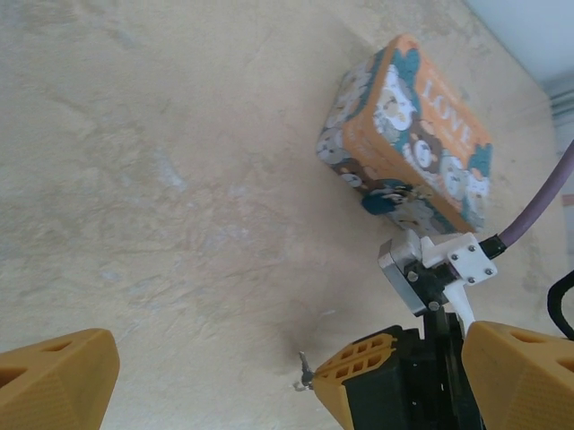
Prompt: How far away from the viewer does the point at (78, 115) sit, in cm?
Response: I'd say 21.8 cm.

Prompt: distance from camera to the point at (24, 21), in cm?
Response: Around 21.0 cm.

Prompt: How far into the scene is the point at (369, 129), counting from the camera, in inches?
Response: Roughly 10.9 in.

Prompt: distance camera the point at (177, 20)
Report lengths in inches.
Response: Estimated at 10.7 in.

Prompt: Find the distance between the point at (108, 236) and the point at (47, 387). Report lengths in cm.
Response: I get 16.2 cm.

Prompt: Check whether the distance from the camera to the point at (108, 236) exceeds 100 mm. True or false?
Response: true

